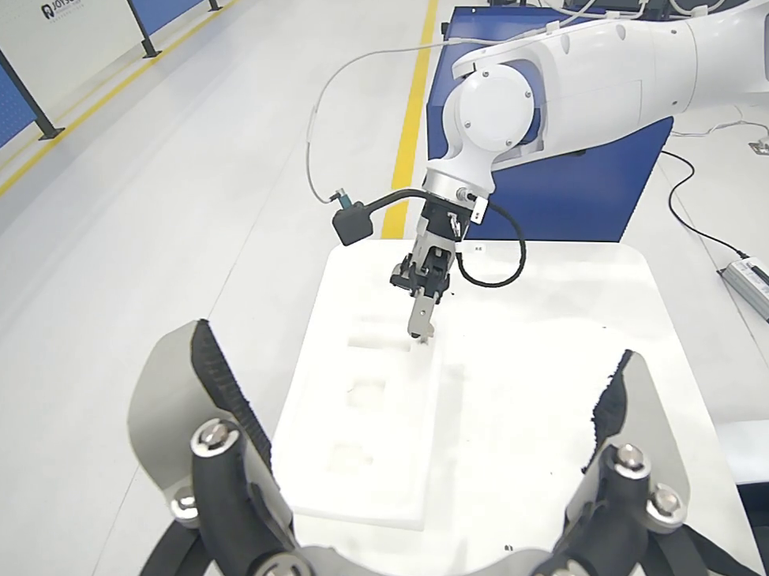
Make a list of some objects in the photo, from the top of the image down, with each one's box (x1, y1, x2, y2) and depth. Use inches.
- blue partition panel: [426, 6, 672, 241], 28.0 in
- white foam tray: [272, 284, 442, 529], 18.9 in

